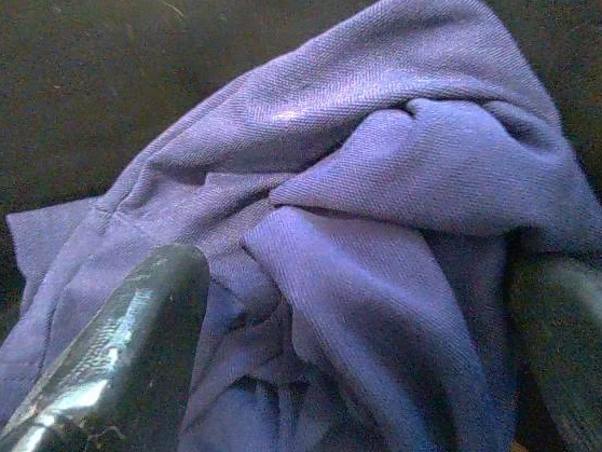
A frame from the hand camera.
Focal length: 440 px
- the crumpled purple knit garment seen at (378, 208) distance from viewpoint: 3.3 in
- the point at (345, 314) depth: 3.2 in
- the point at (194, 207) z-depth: 4.6 in
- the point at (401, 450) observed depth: 3.2 in
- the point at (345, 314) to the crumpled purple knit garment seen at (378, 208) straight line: 0.8 in
